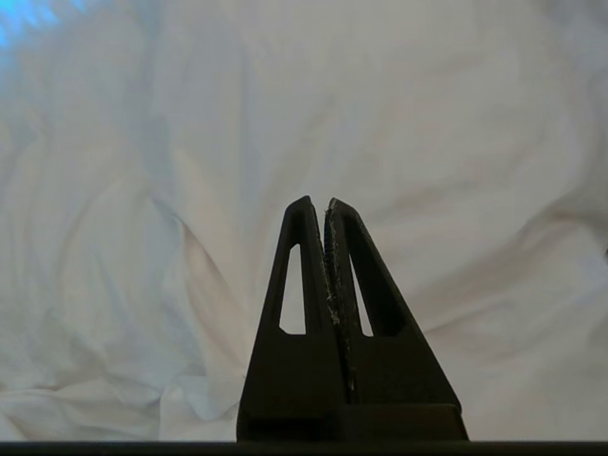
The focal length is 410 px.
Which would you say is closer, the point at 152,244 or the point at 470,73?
the point at 470,73

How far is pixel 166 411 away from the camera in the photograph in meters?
0.328

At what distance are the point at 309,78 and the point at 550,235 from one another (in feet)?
0.681

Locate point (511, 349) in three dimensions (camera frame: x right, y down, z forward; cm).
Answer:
(15.4, 9.0, 30.5)

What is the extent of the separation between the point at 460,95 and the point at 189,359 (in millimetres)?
287

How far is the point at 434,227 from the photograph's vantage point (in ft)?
0.953

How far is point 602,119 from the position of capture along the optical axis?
13.66 inches

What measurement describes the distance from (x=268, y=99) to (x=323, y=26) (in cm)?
7.0

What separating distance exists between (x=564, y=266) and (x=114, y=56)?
20.62 inches

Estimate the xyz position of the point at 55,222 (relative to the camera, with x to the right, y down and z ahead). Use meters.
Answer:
(-0.266, -0.006, 0.427)

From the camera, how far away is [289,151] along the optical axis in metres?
0.308

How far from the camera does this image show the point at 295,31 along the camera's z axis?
1.055 feet

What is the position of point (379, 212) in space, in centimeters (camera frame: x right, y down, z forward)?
(5.3, -1.1, 29.3)

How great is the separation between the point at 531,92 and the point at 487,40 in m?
0.048

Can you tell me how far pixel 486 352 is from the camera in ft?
1.005

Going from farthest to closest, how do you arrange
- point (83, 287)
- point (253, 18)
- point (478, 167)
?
1. point (83, 287)
2. point (253, 18)
3. point (478, 167)

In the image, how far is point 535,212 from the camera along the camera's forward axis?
28.8 centimetres

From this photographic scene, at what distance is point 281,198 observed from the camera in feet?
1.010

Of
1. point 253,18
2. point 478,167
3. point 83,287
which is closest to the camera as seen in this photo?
point 478,167

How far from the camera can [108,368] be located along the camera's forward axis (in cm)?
39.9

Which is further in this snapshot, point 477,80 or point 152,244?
point 152,244

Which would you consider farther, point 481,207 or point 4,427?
point 4,427

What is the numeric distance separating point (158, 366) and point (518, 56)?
0.394 meters
